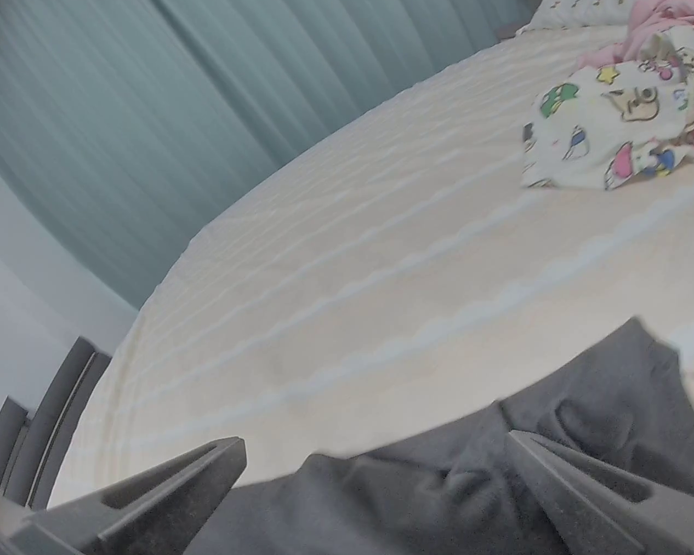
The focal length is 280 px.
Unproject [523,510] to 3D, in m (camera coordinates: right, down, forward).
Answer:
(0.063, 0.083, 0.071)

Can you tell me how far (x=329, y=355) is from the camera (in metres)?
0.207

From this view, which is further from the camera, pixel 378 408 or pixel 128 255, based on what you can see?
pixel 128 255

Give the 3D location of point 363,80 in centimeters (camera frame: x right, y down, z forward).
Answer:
(6.5, -91.4, 117.9)

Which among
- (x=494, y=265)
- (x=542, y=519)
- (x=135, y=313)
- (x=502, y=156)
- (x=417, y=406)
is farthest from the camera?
(x=135, y=313)

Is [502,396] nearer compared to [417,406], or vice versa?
[502,396]

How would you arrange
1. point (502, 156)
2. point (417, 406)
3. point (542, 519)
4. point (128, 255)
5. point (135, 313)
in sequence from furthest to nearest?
point (135, 313) → point (128, 255) → point (502, 156) → point (417, 406) → point (542, 519)

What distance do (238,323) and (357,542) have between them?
11.19 inches

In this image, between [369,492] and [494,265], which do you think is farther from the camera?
[494,265]

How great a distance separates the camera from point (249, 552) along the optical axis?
4.36 inches

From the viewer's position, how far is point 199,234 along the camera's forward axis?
121.1 centimetres

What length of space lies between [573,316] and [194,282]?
2.283ft

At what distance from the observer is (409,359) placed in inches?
6.49

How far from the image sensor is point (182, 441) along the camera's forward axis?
239 mm

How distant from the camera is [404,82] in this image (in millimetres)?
1180

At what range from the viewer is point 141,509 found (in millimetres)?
41

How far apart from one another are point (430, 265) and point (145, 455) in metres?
0.379

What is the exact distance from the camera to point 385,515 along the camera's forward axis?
98mm

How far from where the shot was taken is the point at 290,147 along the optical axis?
4.500ft

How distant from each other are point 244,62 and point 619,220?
4.979ft

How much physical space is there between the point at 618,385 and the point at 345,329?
6.94 inches

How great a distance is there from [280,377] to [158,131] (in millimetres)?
1667

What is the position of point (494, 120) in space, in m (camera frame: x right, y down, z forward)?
(0.196, -0.216, 0.332)
